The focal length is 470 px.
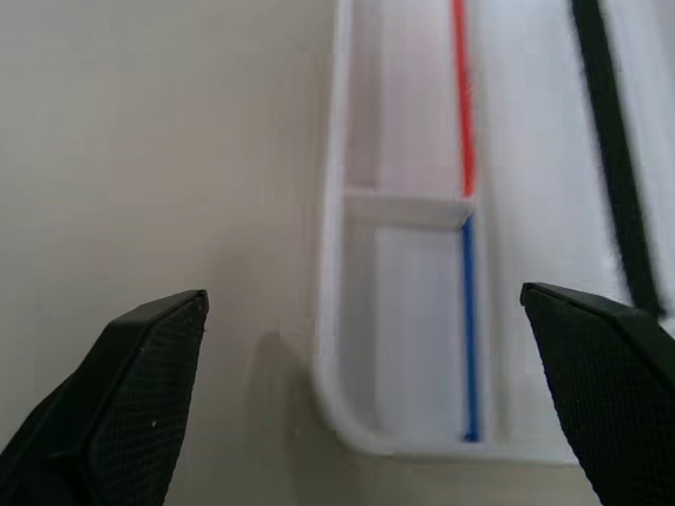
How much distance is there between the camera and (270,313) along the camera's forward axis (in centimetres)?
12.5

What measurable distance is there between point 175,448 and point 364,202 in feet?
0.286

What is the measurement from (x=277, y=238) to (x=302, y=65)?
0.064 metres

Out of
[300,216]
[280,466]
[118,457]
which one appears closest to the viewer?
[118,457]

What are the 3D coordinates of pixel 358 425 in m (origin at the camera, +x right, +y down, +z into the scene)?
(0.005, 0.044, 0.116)

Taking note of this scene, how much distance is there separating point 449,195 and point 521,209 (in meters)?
0.023

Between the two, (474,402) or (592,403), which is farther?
(474,402)

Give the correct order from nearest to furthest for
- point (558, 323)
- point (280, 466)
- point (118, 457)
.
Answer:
point (118, 457)
point (558, 323)
point (280, 466)

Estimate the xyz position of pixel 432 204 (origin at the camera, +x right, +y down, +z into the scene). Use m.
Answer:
(0.029, -0.015, 0.143)

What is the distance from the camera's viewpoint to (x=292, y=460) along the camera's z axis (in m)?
0.110

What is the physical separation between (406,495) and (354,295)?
0.052m

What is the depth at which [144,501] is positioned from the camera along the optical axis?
0.218 feet

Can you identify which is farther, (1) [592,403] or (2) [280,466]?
(2) [280,466]

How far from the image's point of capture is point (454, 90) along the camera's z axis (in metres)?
0.160

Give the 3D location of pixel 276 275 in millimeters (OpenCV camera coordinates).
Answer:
(-17, 6, 129)

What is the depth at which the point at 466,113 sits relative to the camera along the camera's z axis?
157 millimetres

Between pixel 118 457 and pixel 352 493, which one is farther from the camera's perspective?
pixel 352 493

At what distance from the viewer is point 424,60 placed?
164 millimetres

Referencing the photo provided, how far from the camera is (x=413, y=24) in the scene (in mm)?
171

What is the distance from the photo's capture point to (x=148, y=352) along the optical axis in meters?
0.069

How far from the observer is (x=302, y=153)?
0.144 m

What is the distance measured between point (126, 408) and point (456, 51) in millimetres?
158
